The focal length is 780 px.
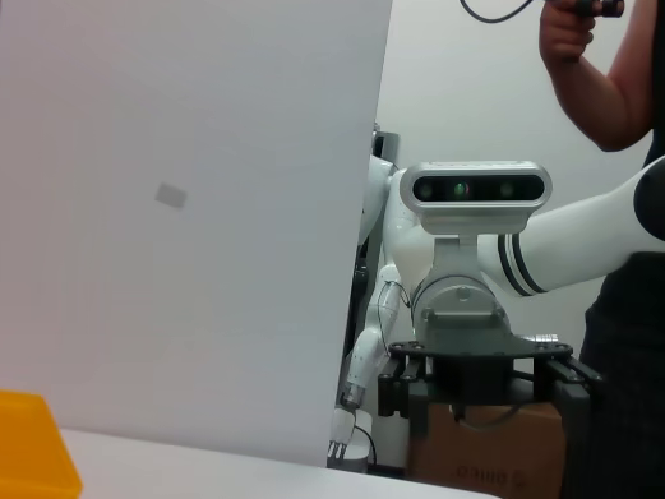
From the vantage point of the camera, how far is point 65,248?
2.701 ft

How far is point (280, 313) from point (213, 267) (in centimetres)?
8.5

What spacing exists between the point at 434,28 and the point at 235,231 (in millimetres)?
1973

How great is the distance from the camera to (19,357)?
0.832 meters

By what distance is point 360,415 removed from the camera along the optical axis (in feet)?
8.759

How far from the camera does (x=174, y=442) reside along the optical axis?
0.839 meters

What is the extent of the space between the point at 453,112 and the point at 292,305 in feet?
6.379

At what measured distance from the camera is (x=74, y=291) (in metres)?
0.827

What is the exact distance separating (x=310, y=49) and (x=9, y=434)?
0.472 m

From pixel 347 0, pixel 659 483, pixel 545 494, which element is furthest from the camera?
pixel 545 494

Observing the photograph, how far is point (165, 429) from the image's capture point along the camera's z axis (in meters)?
0.838

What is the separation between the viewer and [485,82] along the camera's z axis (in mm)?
2622

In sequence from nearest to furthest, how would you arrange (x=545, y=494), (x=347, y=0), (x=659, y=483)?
(x=347, y=0) → (x=659, y=483) → (x=545, y=494)

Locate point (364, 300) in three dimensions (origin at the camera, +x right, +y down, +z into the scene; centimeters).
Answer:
(10.2, 16.3, 247.1)

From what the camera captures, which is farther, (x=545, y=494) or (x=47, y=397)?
(x=545, y=494)

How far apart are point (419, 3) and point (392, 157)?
0.519m

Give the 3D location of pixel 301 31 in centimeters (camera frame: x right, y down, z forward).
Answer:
(-3.1, -22.3, 80.2)

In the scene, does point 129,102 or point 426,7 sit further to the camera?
point 426,7

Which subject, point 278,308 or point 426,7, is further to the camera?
point 426,7

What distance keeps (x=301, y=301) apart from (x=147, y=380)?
185mm

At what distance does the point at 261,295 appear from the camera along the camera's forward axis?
0.825 metres

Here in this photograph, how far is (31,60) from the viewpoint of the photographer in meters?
0.807

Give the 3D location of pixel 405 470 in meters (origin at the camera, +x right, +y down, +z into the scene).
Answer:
(0.235, 0.715, 2.501)
